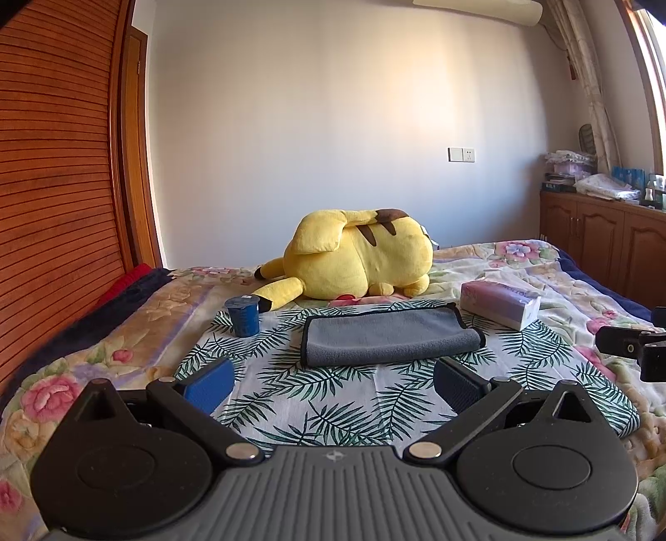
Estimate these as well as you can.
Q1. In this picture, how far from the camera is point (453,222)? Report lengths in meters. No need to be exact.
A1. ~1.77 m

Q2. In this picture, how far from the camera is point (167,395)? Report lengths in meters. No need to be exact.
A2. ~0.08 m

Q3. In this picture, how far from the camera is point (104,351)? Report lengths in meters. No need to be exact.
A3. ~0.48 m

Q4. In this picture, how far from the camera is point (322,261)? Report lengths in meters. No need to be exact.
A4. ~0.74 m

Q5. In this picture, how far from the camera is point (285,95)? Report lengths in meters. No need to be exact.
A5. ~1.53 m

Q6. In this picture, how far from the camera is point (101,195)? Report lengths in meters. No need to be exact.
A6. ~0.69 m

